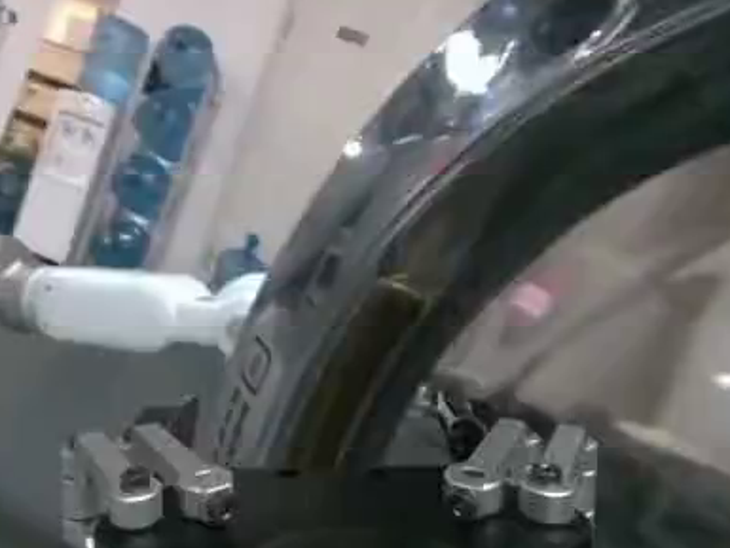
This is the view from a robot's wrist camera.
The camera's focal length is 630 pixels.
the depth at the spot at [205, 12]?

That's 2.21 m.

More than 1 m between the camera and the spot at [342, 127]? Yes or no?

yes

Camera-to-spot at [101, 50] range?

2.01 m, roughly.

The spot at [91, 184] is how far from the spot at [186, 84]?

roughly 0.47 m

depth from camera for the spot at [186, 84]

Somewhere near 2.05 m.

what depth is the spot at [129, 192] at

2.08 m.

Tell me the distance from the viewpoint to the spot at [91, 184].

Estimated at 2.06 m.

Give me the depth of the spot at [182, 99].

Maybe 2.06 m.

